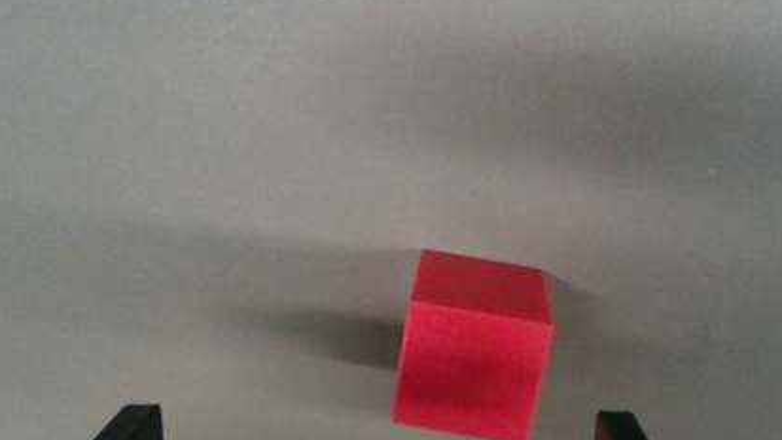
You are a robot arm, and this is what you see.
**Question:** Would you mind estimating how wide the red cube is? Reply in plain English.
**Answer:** 0.031 metres or so.

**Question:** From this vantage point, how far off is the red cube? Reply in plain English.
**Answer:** Depth: 0.162 metres.

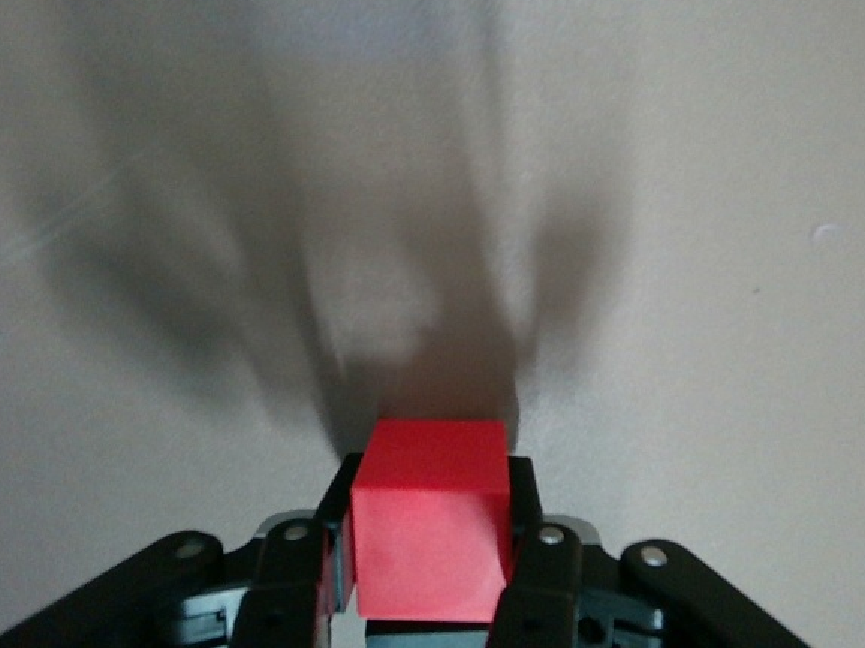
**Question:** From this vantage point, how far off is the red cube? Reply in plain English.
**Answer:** Depth: 0.125 metres.

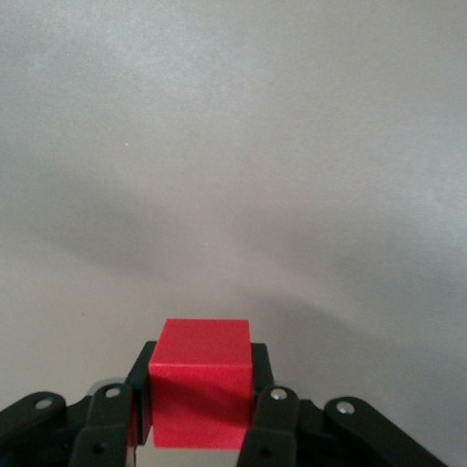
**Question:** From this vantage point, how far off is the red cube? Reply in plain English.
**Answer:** Depth: 0.124 metres.

